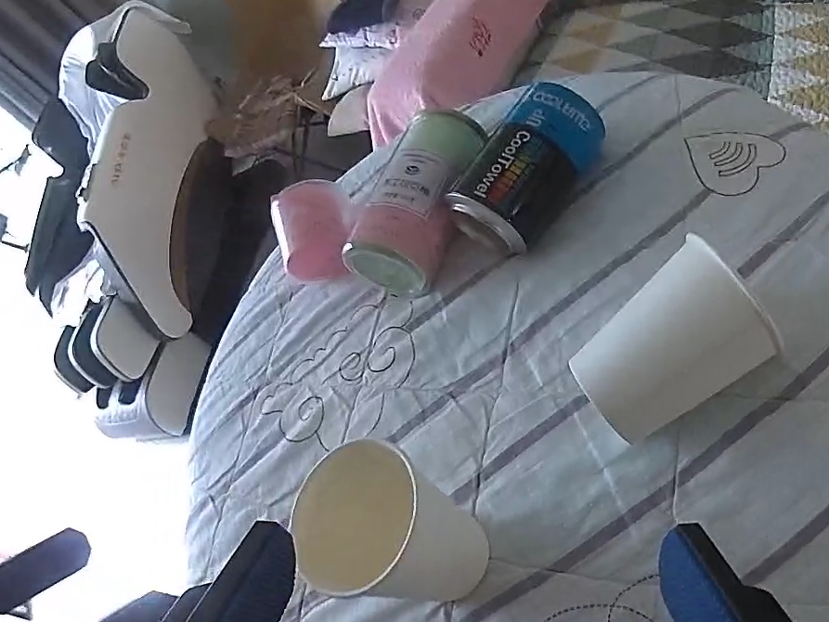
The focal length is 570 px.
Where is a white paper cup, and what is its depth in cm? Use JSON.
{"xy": [373, 528], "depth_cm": 24.3}
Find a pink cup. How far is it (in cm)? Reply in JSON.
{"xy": [311, 214], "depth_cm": 43.9}
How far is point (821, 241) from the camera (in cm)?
27.9
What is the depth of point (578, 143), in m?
0.355
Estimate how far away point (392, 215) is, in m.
0.373
